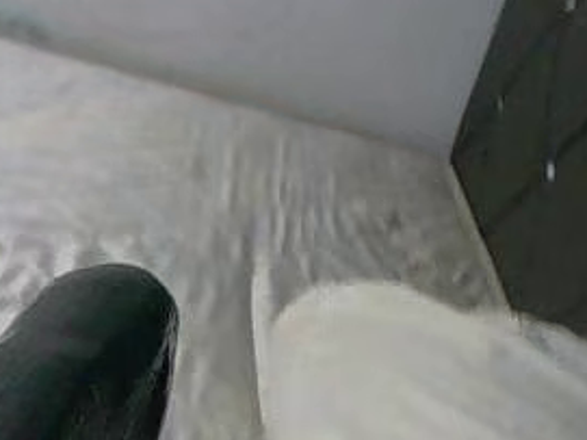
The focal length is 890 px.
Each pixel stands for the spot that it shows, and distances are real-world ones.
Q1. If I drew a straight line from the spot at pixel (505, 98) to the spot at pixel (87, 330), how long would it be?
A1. 1218mm

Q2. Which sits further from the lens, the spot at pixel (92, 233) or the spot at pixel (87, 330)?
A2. the spot at pixel (92, 233)

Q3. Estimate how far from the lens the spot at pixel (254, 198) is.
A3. 1134mm

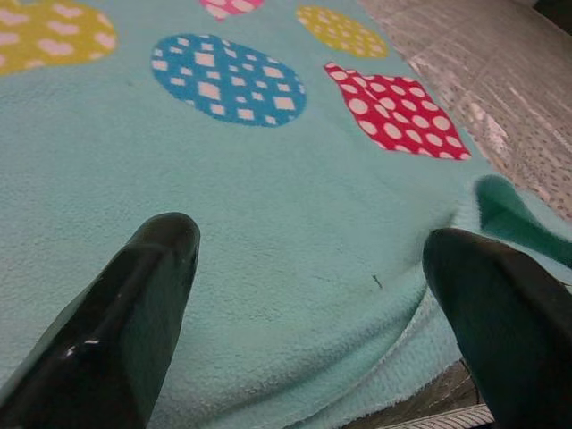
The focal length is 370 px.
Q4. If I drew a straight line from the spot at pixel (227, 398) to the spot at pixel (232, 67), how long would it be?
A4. 272mm

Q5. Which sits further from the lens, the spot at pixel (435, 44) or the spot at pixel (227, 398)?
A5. the spot at pixel (435, 44)

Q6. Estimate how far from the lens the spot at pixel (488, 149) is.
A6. 423mm

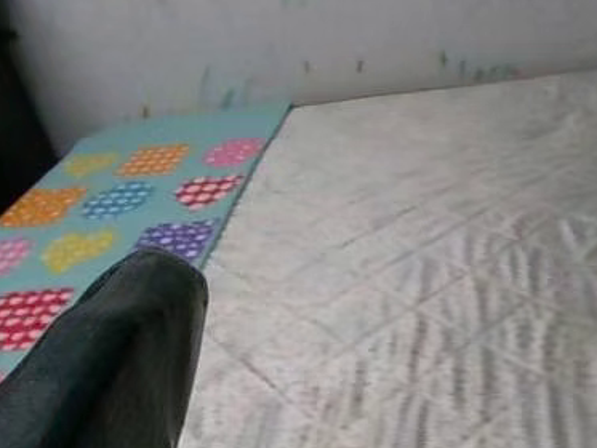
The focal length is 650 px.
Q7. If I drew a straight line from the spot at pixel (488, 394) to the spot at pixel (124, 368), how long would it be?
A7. 613mm

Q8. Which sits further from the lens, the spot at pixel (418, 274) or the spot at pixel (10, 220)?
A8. the spot at pixel (10, 220)

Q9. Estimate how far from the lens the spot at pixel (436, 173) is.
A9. 1059mm

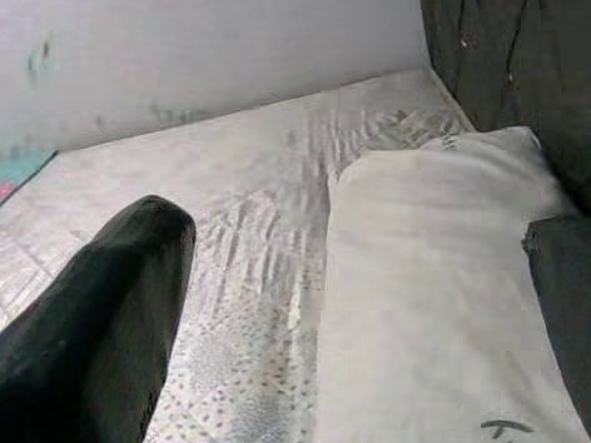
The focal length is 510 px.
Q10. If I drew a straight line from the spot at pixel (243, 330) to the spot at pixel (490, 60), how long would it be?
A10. 587mm

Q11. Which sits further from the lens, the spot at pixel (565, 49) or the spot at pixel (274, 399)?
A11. the spot at pixel (274, 399)

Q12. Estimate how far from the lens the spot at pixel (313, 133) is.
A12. 1223mm

